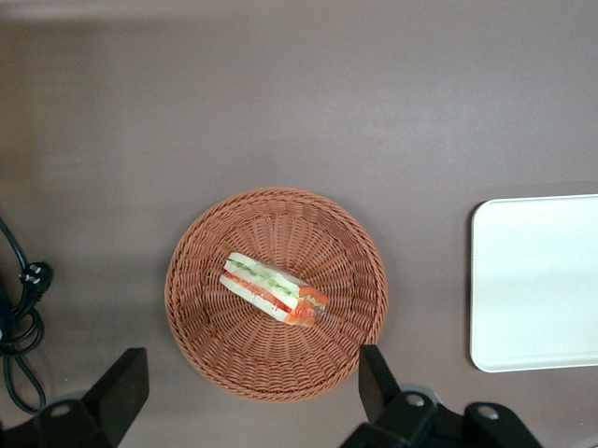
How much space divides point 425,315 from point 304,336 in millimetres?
186

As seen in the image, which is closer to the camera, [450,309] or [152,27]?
[152,27]

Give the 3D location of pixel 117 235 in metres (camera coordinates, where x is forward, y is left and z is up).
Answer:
(0.514, 0.263, -0.010)

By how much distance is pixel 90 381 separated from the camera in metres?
0.539

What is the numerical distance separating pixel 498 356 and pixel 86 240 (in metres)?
0.636

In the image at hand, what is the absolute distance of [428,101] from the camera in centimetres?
50.6

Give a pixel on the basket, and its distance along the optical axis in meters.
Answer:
[215,336], 0.521 meters

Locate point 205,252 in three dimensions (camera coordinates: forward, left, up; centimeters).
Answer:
(49.7, 13.2, -3.2)

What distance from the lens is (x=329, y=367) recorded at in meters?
0.506

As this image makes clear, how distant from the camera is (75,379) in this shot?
0.538 metres

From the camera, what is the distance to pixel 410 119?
508 millimetres

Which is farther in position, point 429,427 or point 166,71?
point 166,71

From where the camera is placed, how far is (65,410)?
0.099 meters

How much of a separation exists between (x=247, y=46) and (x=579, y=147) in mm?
495

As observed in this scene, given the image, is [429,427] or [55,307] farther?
[55,307]

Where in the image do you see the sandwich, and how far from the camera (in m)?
[274,288], 0.425 m

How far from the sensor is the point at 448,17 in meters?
0.494

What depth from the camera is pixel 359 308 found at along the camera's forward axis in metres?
0.513

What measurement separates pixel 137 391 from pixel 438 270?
0.483 metres
